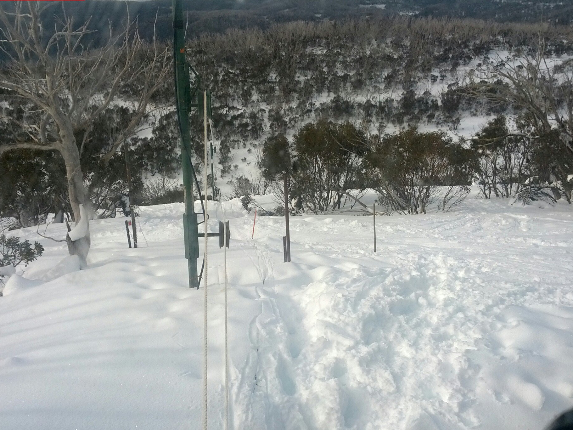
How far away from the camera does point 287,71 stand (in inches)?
1247

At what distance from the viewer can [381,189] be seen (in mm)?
13426

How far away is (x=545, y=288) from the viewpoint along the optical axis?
3.98 m

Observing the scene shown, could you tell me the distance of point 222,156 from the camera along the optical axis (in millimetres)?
24461

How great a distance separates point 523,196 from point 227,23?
31.1 meters

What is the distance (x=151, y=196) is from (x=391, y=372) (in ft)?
58.0

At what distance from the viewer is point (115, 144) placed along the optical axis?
7864mm

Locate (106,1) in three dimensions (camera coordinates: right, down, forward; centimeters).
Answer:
(-363, -428, 825)

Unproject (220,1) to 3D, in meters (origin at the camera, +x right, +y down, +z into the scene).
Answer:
(-3.05, -9.75, 18.91)

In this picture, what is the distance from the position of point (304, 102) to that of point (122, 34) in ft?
75.3

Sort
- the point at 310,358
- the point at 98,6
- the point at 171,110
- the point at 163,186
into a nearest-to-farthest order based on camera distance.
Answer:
the point at 310,358 < the point at 98,6 < the point at 163,186 < the point at 171,110

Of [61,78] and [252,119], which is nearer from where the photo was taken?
[61,78]

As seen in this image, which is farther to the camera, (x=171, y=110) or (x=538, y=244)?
(x=171, y=110)

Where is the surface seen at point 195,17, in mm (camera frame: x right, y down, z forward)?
(-5775, -12506, 26235)

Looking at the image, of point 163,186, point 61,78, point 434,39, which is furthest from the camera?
point 434,39

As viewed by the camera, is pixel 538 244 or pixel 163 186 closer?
pixel 538 244

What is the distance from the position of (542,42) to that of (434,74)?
20.4m

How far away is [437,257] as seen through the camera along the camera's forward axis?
17.2 ft

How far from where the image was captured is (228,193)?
20.0 meters

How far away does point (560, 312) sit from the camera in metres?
3.34

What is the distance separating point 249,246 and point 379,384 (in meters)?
4.32

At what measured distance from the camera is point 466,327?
10.0 feet

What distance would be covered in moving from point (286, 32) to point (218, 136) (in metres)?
14.3
